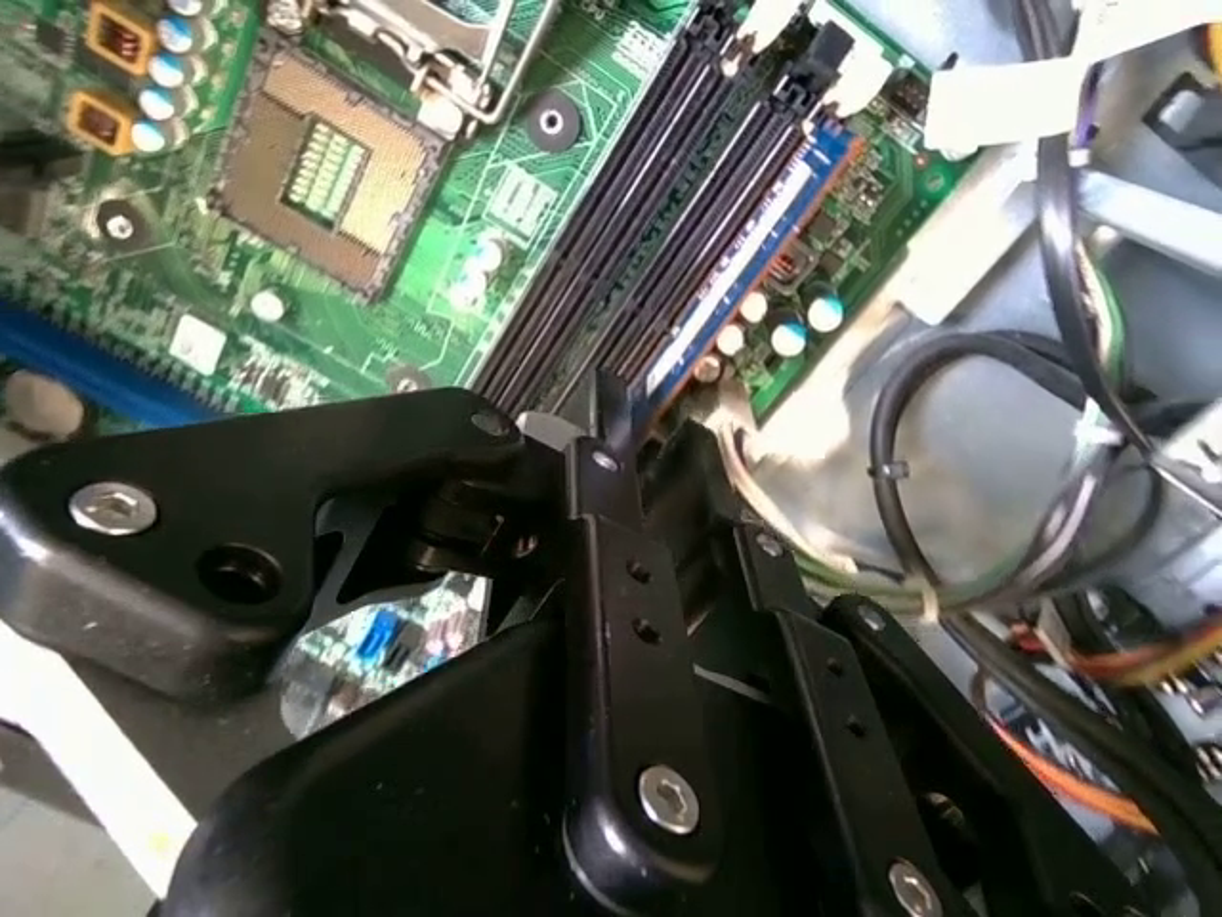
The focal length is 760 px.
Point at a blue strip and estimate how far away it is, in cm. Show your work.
Pixel: (44, 348)
Endpoints: (88, 401), (112, 355)
Size in pixels = sqrt((112 - 88)**2 + (401 - 355)**2) = 52 px
True size ~ 1.3 cm
Distance from the camera = focal length * true size / size in pixels = 760 * 1.3 / 52 = 19.0 cm
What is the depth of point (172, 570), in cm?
6.4
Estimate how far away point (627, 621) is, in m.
0.081
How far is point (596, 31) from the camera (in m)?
0.153
